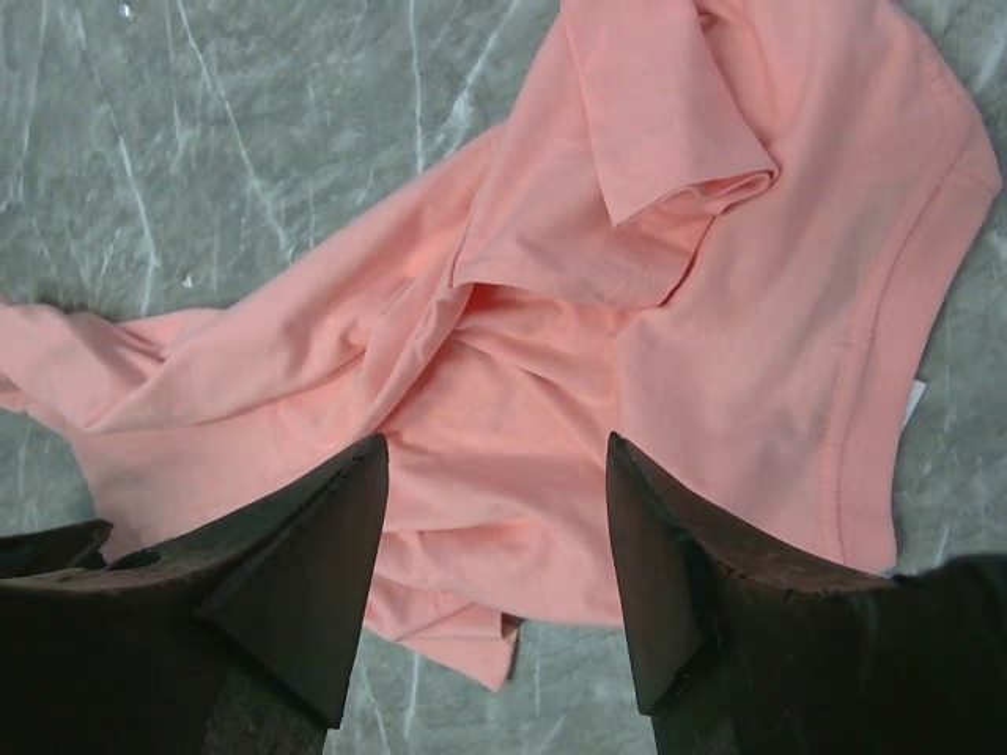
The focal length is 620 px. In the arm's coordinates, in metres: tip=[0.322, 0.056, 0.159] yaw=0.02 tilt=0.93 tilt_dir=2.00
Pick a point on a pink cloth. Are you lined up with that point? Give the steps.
Pink cloth: at (697, 252)
Where the gripper would land if lowered vertically: (649, 404)
Error right in the picture ≈ 0.015 m
Error up in the picture ≈ 0.065 m
Picture right, in the arm's axes = (cos(yaw), sin(yaw)) = (cos(0.02), sin(0.02)) = (1.000, 0.020)
Picture up, in the arm's axes = (-sin(yaw), cos(yaw)) = (-0.020, 1.000)
Move = error right * picture right + error up * picture up = 0.015 * (1.000, 0.020) + 0.065 * (-0.020, 1.000) = (0.014, 0.065) m
New position = tip + move = (0.322, 0.056) + (0.014, 0.065) = (0.336, 0.121) m
Length of the move = sqrt(0.014^2 + 0.065^2) = 0.066 m
Lined up (within 0.02 m)? 0.066 >= 0.02, so no
